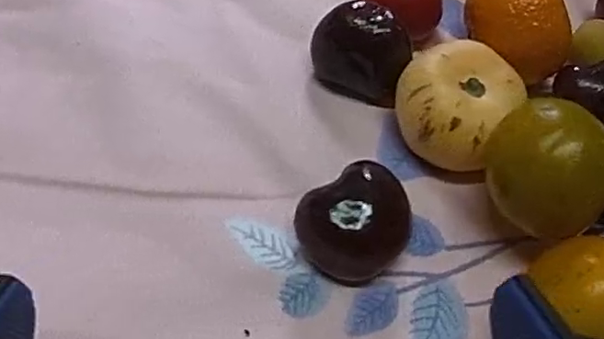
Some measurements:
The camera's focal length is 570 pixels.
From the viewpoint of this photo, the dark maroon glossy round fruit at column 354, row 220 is 14.7cm away.
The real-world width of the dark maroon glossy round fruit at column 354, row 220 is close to 3.3cm.
